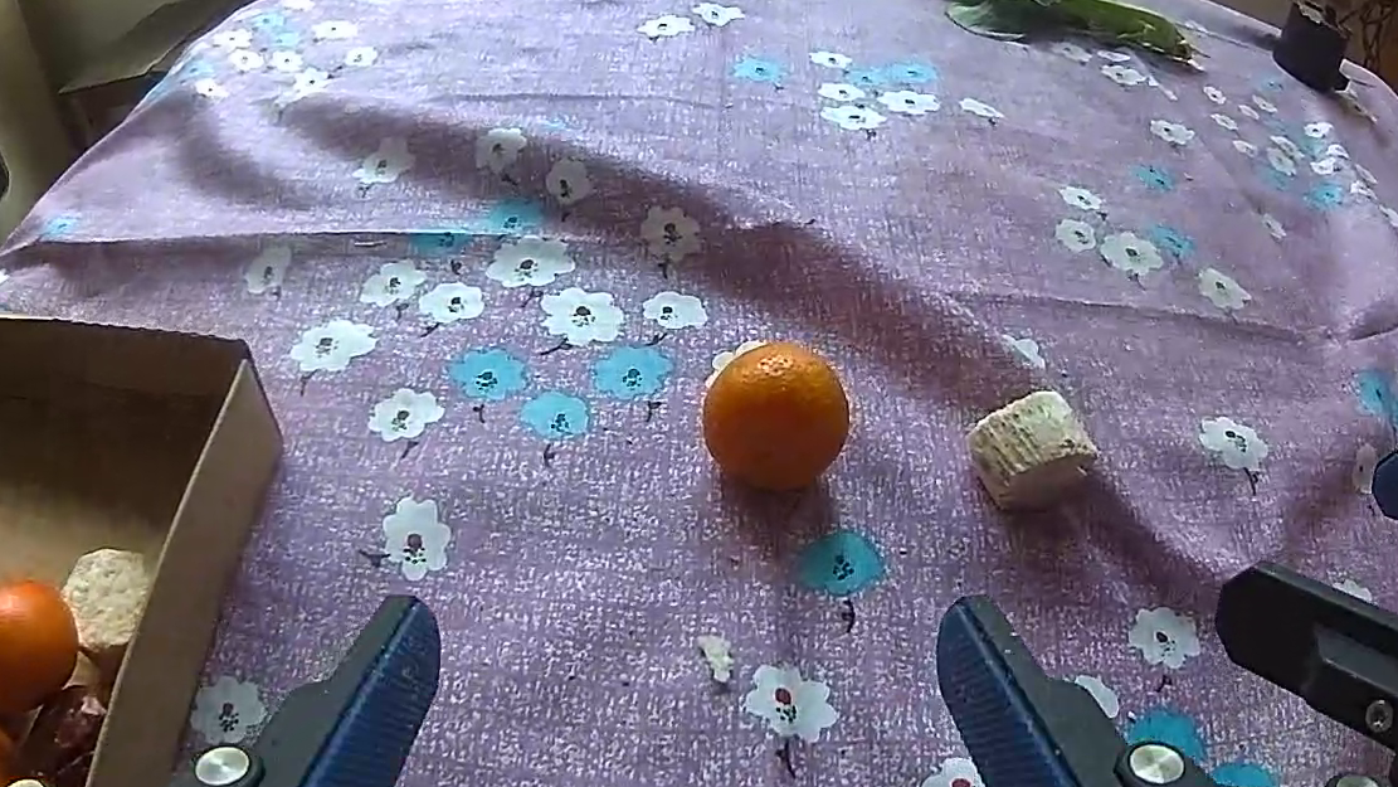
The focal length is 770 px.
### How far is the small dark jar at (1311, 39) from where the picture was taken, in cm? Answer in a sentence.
From the viewpoint of this photo, the small dark jar at (1311, 39) is 40.8 cm away.

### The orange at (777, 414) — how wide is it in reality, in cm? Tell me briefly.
In reality, the orange at (777, 414) is 3.6 cm wide.

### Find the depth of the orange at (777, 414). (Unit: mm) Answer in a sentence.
Seen from the camera, the orange at (777, 414) lies at a depth of 177 mm.

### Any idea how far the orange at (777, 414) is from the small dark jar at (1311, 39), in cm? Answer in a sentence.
Taking depth into account, the orange at (777, 414) and the small dark jar at (1311, 39) are 58.9 cm apart.

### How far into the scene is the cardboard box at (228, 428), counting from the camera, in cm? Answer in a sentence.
From the lens, the cardboard box at (228, 428) is about 16.3 cm away.

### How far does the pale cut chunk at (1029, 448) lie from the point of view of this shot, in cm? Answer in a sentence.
The pale cut chunk at (1029, 448) appears at a camera distance of 17.6 cm.

